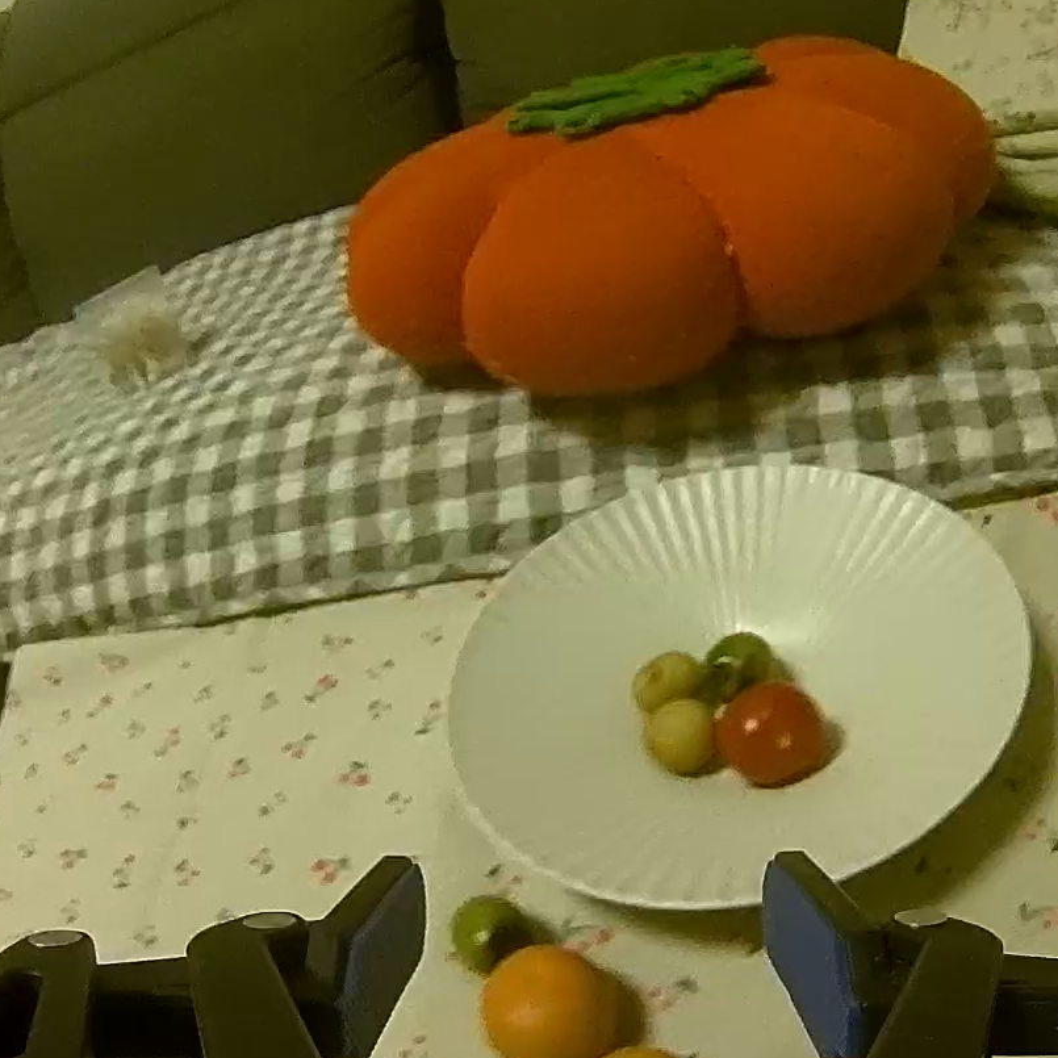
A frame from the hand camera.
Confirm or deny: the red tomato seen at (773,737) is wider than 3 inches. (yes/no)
no
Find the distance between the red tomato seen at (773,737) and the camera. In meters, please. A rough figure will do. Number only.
0.32
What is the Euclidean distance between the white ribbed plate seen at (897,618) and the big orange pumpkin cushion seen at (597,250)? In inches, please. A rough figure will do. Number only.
8
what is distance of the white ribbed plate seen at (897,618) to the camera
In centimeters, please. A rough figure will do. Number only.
36
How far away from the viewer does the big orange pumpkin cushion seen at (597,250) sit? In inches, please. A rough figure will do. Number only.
16
